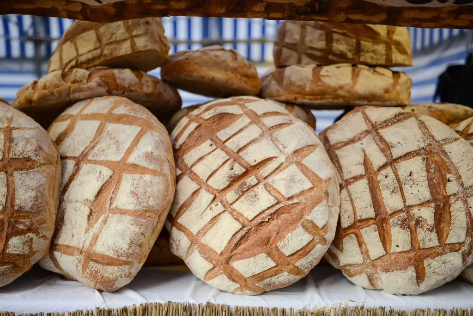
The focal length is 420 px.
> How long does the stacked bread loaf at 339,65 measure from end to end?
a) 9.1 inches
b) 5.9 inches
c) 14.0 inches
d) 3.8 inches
c
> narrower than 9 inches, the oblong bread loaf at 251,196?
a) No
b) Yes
a
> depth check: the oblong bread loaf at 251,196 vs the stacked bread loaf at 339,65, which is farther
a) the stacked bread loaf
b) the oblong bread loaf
a
